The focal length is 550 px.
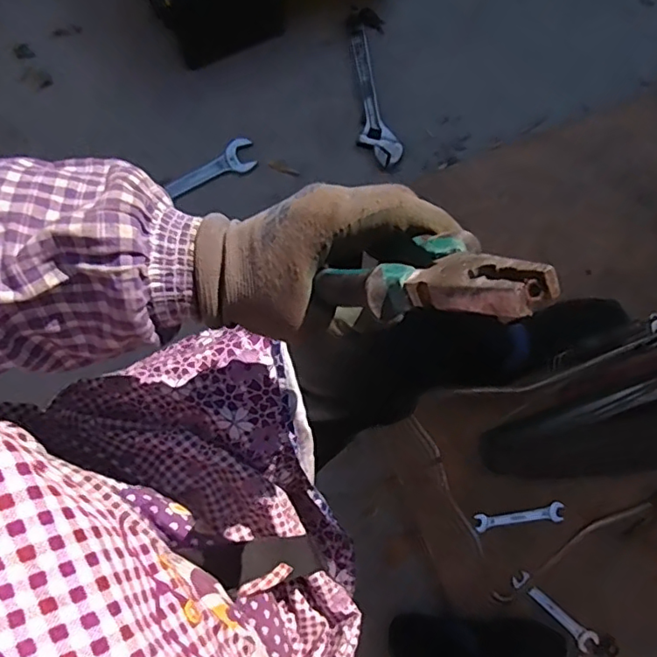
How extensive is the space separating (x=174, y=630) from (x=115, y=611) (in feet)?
0.12

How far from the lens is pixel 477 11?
106.2 cm

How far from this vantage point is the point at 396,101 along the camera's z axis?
1.02 meters

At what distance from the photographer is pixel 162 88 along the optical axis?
102.3 centimetres

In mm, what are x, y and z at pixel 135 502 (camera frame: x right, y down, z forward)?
(-129, 117, 372)

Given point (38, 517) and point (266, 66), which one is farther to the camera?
point (266, 66)

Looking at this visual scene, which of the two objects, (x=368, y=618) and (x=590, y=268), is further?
(x=590, y=268)

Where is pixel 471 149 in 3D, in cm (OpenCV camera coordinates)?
(26.3, -32.5, 102.1)

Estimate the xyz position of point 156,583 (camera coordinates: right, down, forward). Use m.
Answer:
(-0.062, 0.092, 0.197)

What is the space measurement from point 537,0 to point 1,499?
122.5 cm

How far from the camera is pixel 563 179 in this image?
988 millimetres

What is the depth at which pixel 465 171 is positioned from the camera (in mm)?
972

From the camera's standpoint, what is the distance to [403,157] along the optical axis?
3.289 ft

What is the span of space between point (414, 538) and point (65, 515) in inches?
30.18

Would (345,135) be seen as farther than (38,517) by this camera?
Yes

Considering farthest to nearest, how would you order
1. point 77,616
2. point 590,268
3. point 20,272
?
1. point 590,268
2. point 20,272
3. point 77,616

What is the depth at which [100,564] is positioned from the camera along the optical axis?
0.549 feet

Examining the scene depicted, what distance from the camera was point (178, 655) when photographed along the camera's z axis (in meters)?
0.18

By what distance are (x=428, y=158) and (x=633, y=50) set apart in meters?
0.45

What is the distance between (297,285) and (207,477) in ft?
0.72

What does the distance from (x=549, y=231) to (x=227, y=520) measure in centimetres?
75.7

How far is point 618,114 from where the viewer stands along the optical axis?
1.01m

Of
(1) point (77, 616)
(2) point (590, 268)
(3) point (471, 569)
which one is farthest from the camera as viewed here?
(2) point (590, 268)
